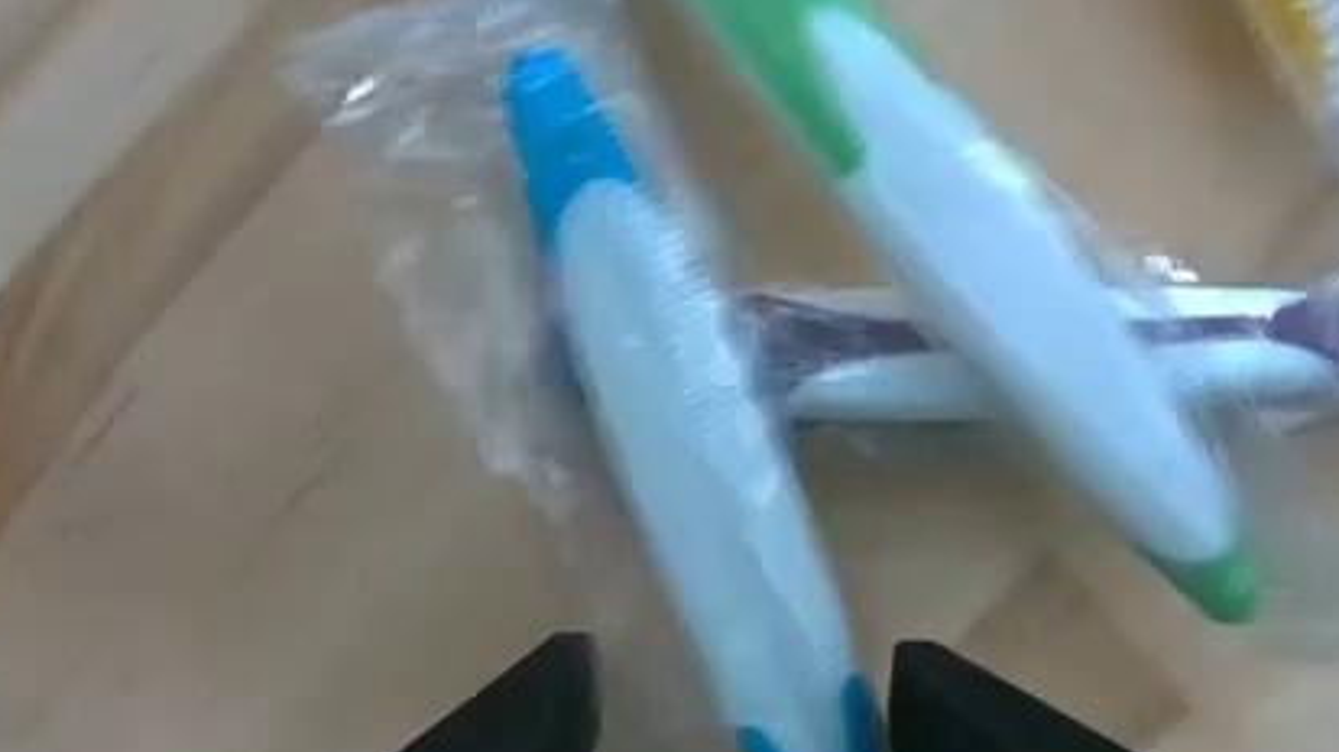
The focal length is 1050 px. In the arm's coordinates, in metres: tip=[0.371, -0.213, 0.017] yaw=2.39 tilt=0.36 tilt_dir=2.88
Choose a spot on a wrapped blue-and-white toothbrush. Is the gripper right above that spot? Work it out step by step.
Wrapped blue-and-white toothbrush: pixel (698, 552)
Where the gripper would land: (736, 695)
Gap right in the image ≈ -0.006 m
Gap up in the image ≈ 0.017 m
Image right, in the arm's axes = (cos(yaw), sin(yaw)) = (cos(2.39), sin(2.39)) = (-0.731, 0.683)
Image up, in the arm's axes = (-sin(yaw), cos(yaw)) = (-0.683, -0.731)
Move = gap right × image right + gap up × image up = -0.006 × (-0.731, 0.683) + 0.017 × (-0.683, -0.731) = (-0.007, -0.017) m
New position = tip + move = (0.371, -0.213) + (-0.007, -0.017) = (0.364, -0.230) m
Distance to move = √((-0.007)² + (-0.017)²) = 0.018 m
Lined up (within 0.02 m)? 0.018 < 0.02, so yes
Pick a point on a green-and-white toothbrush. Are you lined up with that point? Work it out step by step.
Green-and-white toothbrush: pixel (990, 280)
Where the gripper would land: (736, 695)
Gap right in the image ≈ 0.021 m
Gap up in the image ≈ 0.042 m
Image right, in the arm's axes = (cos(yaw), sin(yaw)) = (cos(2.39), sin(2.39)) = (-0.731, 0.683)
Image up, in the arm's axes = (-sin(yaw), cos(yaw)) = (-0.683, -0.731)
Move = gap right × image right + gap up × image up = 0.021 × (-0.731, 0.683) + 0.042 × (-0.683, -0.731) = (-0.044, -0.016) m
New position = tip + move = (0.371, -0.213) + (-0.044, -0.016) = (0.327, -0.229) m
Distance to move = √((-0.044)² + (-0.016)²) = 0.047 m
Lined up (within 0.02 m)? 0.047 ≥ 0.02, so no
